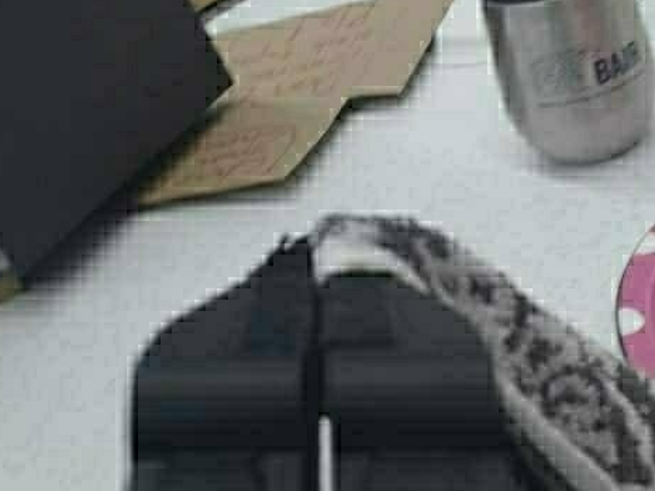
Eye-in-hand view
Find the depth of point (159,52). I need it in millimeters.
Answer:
644 mm
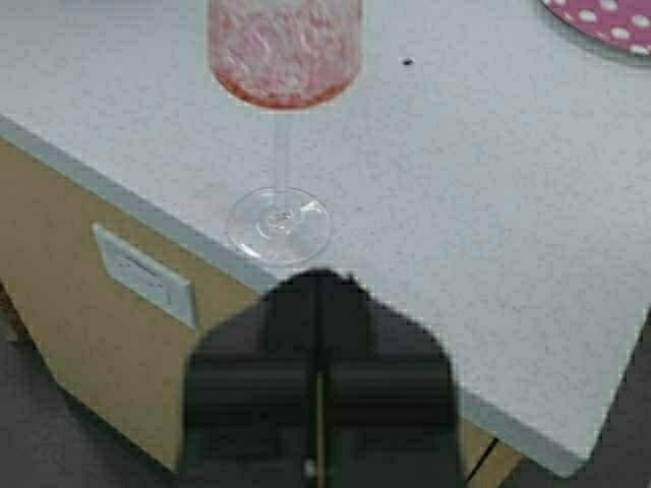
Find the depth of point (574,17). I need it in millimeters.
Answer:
630 mm
